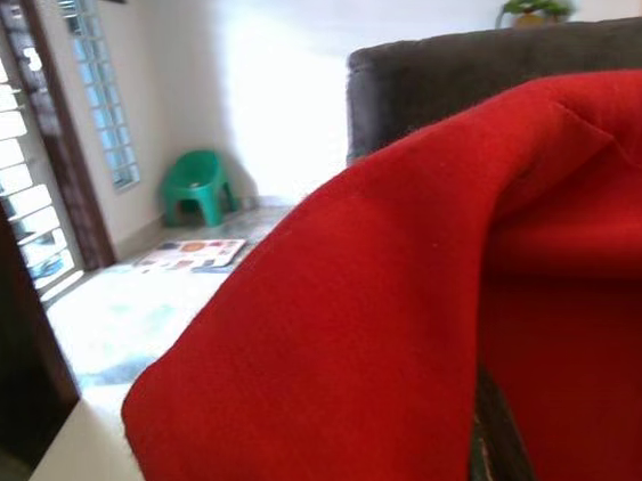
The picture puts the spot at pixel (632, 270) at a depth of 86 mm.
The picture puts the spot at pixel (430, 213) at a depth of 66 mm.
The picture puts the spot at pixel (229, 417) at a depth of 60 mm.
The picture puts the spot at pixel (136, 389) at a depth of 73 mm.
The picture puts the spot at pixel (624, 23) at a depth of 757 mm.
